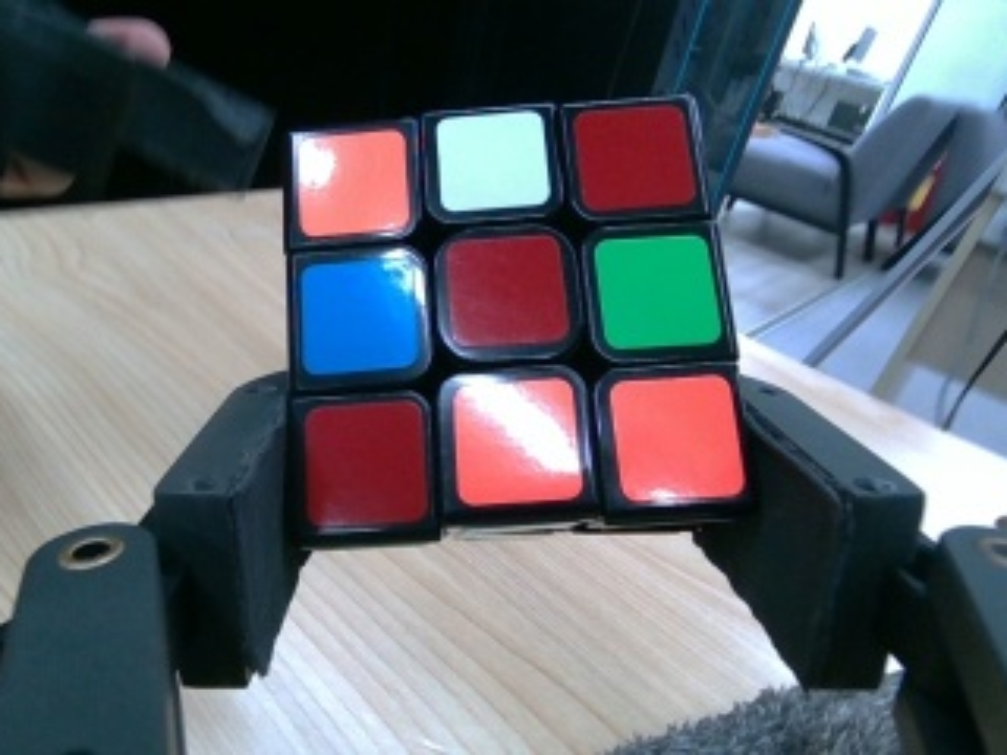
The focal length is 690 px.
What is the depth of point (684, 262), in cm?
8.8
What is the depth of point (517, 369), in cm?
8.6
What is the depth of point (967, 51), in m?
3.430
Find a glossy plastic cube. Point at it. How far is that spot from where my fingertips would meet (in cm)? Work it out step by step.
Where the fingertips would meet: at (502, 417), depth ≈ 11.2 cm
Glossy plastic cube: at (508, 306), depth ≈ 8.8 cm
Forward = object depth − fingertip depth = 8.8 − 11.2 = -2.4 cm
Right of the fingertips ≈ -0.1 cm
Down from the fingertips ≈ -1.6 cm
Distance = √(forward² + right² + down²) = √((-2.4)² + (-0.1)² + (-1.6)²) = 2.9 cm
